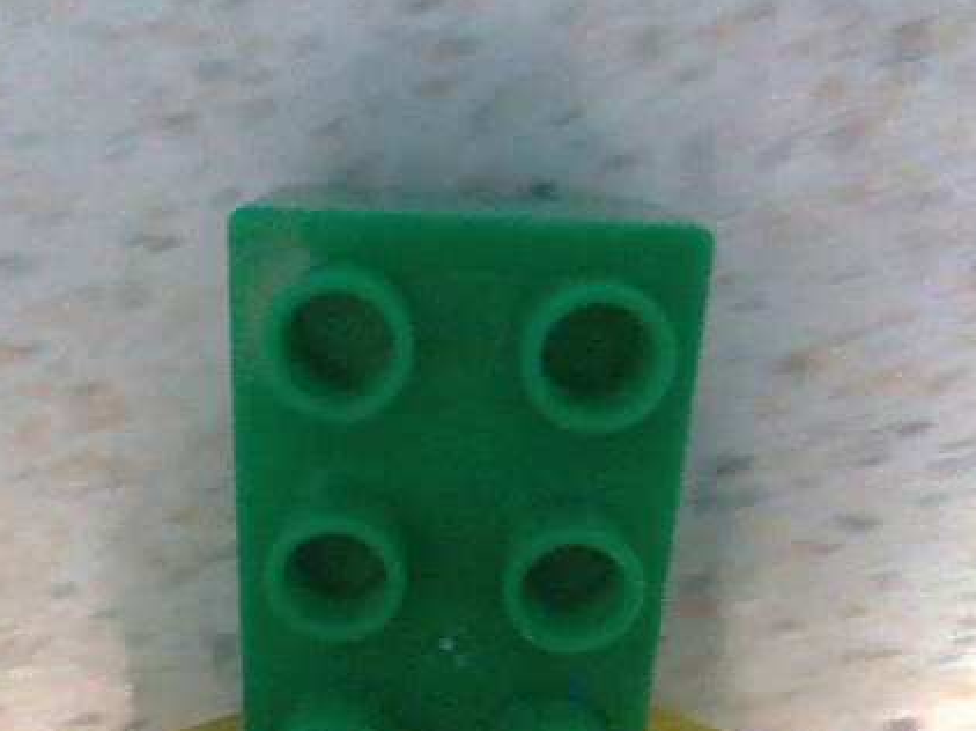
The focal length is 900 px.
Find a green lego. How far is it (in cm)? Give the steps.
Pixel: (463, 375)
Endpoints: (241, 581), (662, 597)
Apparent size = √((662 - 241)² + (597 - 581)²) = 421 px
True size ≈ 3.0 cm
Distance = focal length · true size / apparent size = 900 · 3.0 / 421 = 6.4 cm
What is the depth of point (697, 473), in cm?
8.6
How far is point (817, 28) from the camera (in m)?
0.07
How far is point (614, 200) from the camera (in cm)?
7.7
